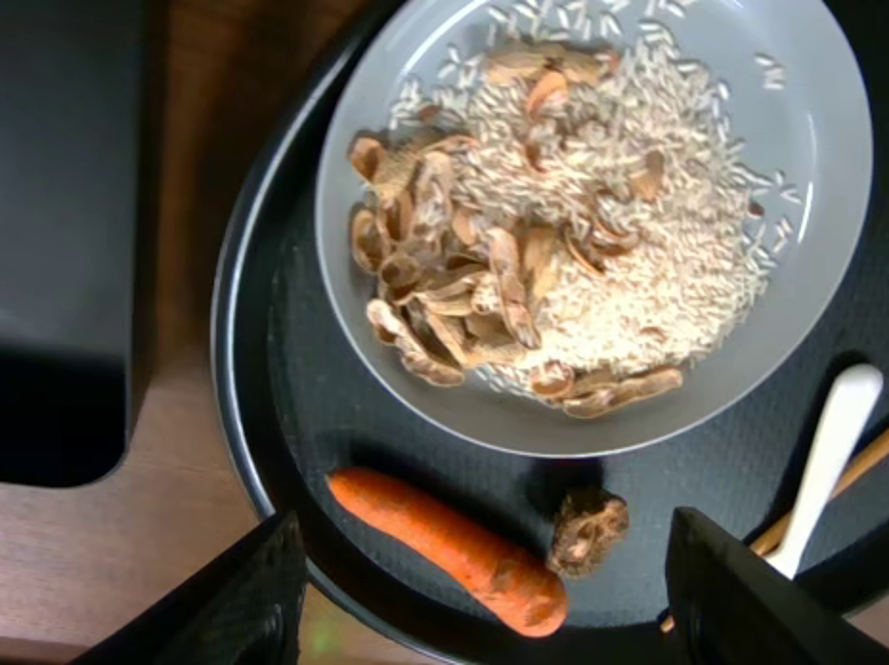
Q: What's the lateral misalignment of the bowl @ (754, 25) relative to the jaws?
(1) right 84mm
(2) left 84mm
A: (1)
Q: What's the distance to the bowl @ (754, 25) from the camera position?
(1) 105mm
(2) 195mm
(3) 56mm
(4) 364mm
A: (2)
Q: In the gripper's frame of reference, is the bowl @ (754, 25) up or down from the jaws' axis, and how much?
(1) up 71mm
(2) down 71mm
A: (1)
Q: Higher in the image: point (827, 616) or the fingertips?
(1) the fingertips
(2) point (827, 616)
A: (1)
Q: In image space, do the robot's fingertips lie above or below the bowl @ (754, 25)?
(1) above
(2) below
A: (2)
